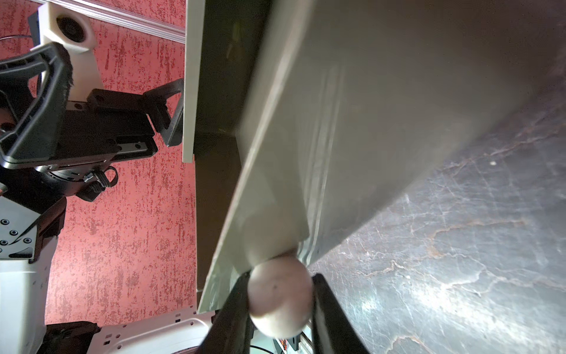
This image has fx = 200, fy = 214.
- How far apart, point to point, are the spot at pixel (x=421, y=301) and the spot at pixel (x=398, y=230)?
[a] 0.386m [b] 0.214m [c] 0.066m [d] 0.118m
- [c] 0.066m
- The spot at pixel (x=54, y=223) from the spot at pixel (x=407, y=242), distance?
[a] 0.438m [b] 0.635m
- [a] 0.438m
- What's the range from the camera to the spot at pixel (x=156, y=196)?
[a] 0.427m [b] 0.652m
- [b] 0.652m
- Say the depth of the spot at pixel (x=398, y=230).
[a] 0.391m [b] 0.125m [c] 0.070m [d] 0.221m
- [d] 0.221m
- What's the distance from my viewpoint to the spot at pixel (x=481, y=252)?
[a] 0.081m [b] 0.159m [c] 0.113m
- [b] 0.159m
